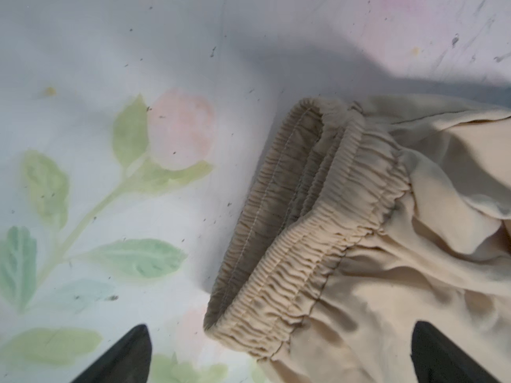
Query: If the soft beige fabric shorts at 452,213 were pushed directly toward the centre of the photo, which way would it move in the image, right or left?
Result: Left
Query: If this photo were flipped top to bottom, which half would the part of the soft beige fabric shorts at 452,213 appear in, right or left?
Result: Right
